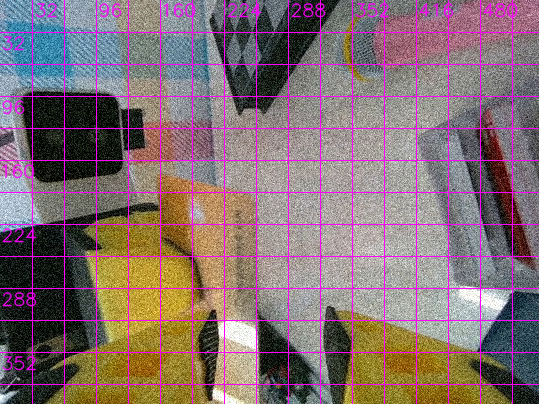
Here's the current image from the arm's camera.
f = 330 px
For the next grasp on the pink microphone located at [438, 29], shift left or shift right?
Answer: Right
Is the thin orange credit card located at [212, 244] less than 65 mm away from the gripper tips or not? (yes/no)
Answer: Yes
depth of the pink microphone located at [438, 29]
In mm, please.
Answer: About 215 mm
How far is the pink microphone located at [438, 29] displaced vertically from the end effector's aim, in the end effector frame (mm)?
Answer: Up: 80 mm
